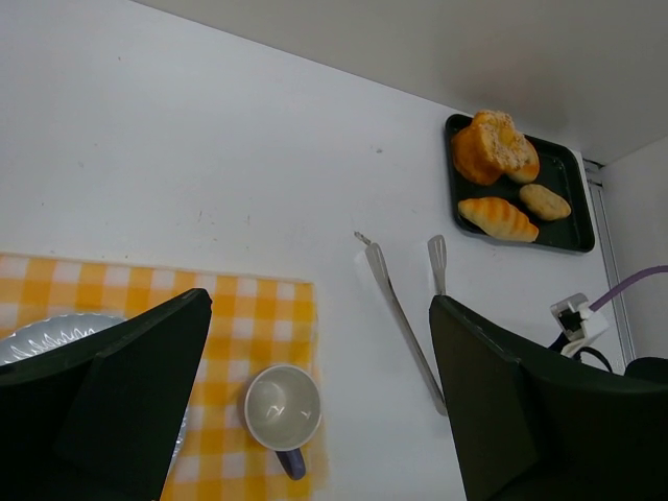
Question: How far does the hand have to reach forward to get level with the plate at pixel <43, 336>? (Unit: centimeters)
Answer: 11.0 cm

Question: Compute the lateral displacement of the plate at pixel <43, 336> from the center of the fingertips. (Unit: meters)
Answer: 0.286 m to the left

